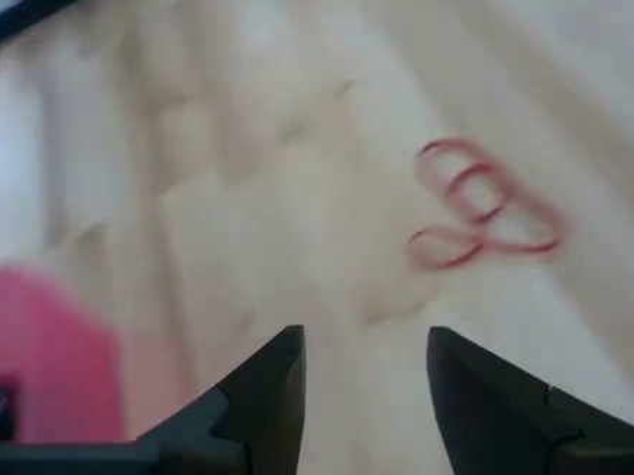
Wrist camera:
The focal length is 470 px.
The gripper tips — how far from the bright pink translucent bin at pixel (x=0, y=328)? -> Approx. 23.3 centimeters
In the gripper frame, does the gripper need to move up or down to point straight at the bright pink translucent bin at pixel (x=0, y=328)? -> Down
